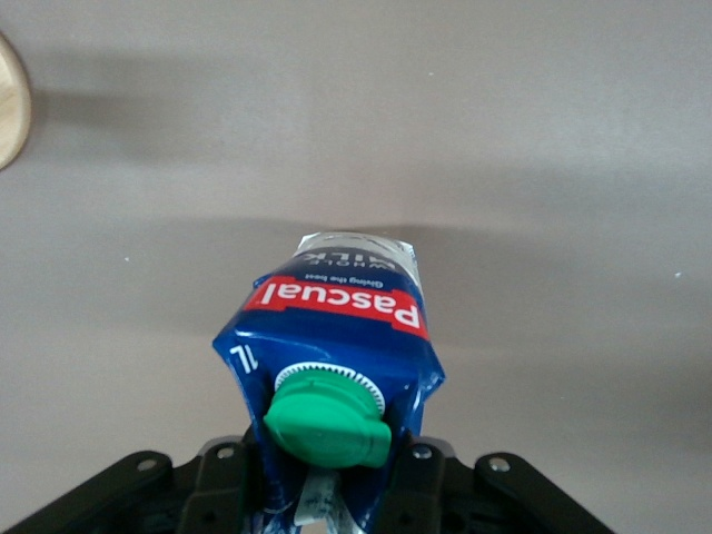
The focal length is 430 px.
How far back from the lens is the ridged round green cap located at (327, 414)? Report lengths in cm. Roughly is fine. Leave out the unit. 11
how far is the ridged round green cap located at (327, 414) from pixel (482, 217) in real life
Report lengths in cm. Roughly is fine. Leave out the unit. 26
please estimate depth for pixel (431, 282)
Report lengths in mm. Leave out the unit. 351
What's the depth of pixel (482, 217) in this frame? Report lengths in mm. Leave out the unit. 336
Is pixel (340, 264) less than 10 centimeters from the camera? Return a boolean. false
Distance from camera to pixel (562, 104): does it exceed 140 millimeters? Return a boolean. true
